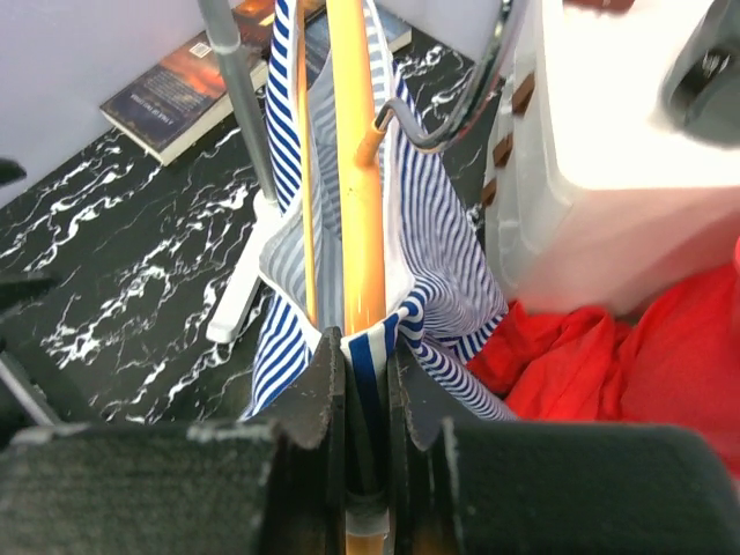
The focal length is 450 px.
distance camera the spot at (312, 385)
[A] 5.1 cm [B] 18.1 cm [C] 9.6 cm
[C] 9.6 cm
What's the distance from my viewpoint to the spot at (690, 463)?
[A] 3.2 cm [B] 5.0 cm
[A] 3.2 cm
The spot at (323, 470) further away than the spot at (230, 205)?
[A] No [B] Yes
[A] No
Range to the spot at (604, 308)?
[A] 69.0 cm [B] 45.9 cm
[B] 45.9 cm
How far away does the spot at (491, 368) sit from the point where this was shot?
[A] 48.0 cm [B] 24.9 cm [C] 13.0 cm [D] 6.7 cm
[A] 48.0 cm
